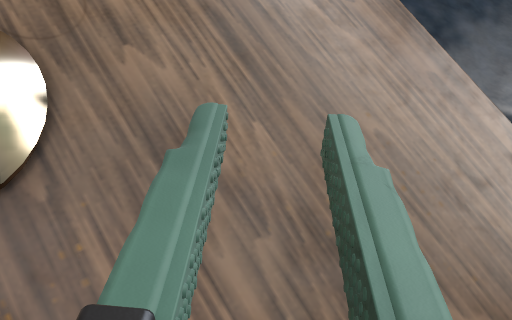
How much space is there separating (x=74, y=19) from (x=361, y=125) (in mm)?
239

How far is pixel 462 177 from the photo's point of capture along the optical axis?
361mm

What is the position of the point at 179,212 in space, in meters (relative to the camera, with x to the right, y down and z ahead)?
(-0.018, 0.012, 0.103)

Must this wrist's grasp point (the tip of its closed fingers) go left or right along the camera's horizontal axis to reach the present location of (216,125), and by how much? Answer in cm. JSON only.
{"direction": "left", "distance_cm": 2.0}

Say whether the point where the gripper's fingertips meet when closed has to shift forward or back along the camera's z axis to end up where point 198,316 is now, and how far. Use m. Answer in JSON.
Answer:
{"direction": "forward", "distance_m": 0.096}

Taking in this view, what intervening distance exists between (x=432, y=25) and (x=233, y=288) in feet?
2.40

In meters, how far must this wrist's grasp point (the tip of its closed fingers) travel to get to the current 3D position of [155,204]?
0.07

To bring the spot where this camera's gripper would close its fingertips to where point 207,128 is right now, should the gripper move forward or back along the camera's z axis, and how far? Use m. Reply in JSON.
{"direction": "back", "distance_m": 0.024}

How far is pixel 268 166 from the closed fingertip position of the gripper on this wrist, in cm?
15.7

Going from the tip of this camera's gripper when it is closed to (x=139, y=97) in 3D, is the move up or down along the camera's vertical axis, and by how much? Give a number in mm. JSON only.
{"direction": "up", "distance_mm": 34}

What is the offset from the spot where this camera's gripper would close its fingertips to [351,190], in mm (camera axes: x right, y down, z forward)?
(18, 19, -49)

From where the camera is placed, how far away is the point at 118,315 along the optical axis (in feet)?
0.24

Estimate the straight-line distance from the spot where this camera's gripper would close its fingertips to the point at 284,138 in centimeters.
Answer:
17.2

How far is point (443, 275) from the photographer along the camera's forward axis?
314mm

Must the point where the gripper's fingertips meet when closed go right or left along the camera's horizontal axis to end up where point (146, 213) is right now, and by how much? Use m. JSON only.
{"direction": "left", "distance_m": 0.032}

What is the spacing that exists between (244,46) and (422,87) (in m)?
0.16

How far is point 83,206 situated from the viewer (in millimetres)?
278

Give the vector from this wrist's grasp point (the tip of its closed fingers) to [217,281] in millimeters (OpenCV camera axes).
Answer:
(-31, 86, 108)

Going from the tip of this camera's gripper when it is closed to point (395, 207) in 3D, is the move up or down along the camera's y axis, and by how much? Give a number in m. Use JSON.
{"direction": "down", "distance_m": 0.023}

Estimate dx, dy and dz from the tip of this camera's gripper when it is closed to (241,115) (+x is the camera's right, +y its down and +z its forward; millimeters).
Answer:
(-18, -22, 172)
